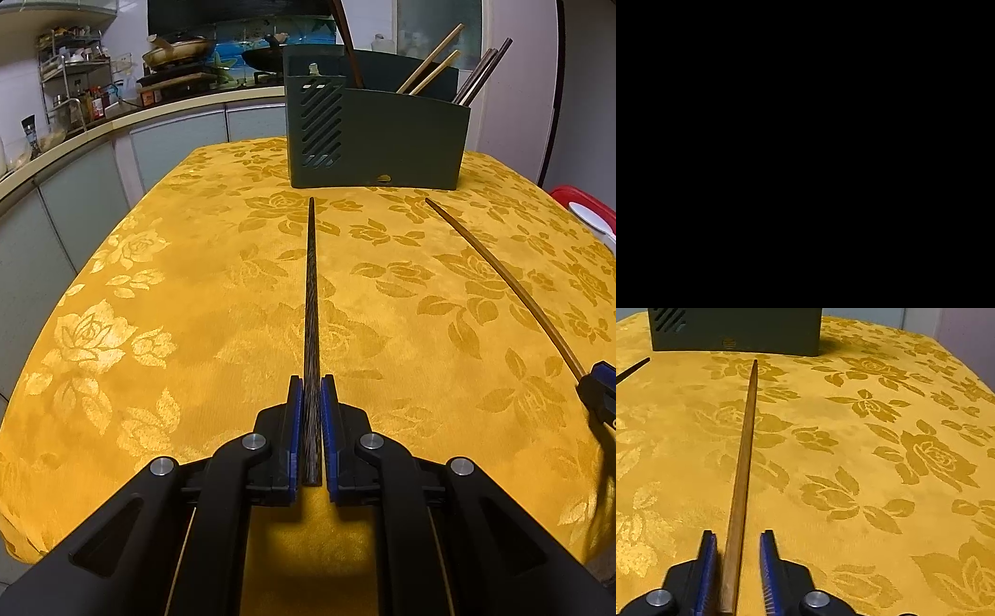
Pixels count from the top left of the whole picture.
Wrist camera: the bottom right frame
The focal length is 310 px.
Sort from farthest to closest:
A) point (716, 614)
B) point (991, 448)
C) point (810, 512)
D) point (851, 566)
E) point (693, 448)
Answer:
1. point (991, 448)
2. point (693, 448)
3. point (810, 512)
4. point (851, 566)
5. point (716, 614)

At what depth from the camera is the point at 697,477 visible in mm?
160

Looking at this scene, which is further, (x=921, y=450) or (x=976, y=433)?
(x=976, y=433)

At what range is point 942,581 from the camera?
0.128 metres

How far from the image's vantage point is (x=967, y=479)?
19.4cm

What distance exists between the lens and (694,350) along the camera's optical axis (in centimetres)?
33.8

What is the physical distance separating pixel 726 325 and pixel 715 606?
309mm

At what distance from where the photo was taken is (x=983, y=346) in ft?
2.448

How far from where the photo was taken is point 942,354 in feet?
1.567

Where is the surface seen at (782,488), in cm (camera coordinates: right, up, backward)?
(-1.2, -1.4, -16.3)

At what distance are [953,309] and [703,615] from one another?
89.2 cm

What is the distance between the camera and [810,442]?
20.2 centimetres

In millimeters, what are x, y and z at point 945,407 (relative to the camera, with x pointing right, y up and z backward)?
(145, 54, -285)

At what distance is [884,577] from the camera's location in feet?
0.416

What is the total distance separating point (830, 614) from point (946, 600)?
7.9 cm

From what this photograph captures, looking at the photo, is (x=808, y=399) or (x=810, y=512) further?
(x=808, y=399)

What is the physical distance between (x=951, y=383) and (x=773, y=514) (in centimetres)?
31.4

